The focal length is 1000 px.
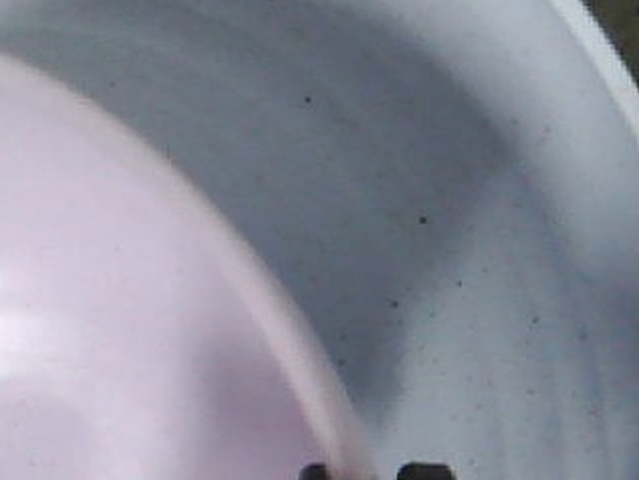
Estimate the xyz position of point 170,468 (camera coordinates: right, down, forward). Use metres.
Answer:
(-0.021, 0.033, 0.144)

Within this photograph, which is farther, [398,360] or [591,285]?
[398,360]

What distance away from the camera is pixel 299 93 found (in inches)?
5.93

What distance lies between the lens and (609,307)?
0.121 m

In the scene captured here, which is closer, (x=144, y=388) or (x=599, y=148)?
(x=599, y=148)

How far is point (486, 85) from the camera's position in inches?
5.05

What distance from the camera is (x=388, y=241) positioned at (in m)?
0.146

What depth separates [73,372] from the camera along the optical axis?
14.9cm

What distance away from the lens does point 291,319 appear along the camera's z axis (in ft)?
0.339

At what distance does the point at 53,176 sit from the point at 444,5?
0.180 feet

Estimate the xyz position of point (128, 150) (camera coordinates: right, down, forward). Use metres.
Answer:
(-0.022, -0.010, 0.117)

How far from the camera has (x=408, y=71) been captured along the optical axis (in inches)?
5.39

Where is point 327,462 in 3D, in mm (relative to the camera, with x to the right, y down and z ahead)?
(1, 23, 101)

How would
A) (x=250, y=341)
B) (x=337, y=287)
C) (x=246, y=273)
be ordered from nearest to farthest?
(x=246, y=273), (x=250, y=341), (x=337, y=287)

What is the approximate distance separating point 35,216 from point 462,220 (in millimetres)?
58

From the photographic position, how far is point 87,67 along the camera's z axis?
0.533ft

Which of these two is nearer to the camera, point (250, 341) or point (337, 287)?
point (250, 341)

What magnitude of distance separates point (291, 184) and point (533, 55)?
0.045 m

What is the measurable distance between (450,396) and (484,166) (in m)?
0.033

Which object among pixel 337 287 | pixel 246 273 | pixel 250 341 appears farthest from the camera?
pixel 337 287

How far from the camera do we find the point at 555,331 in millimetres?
127

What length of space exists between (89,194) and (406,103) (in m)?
0.044
